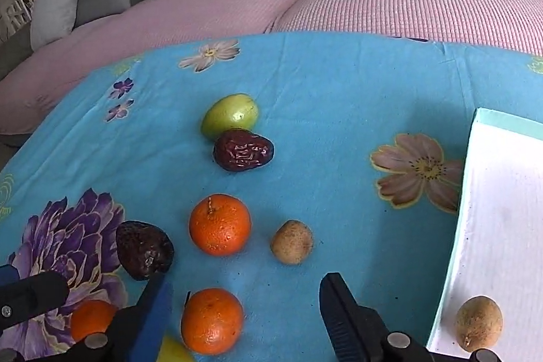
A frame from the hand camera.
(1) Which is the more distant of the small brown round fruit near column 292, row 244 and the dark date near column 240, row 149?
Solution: dark date
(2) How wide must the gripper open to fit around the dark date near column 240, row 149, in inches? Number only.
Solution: 1.2
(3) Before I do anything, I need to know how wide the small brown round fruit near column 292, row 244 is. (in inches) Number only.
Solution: 0.9
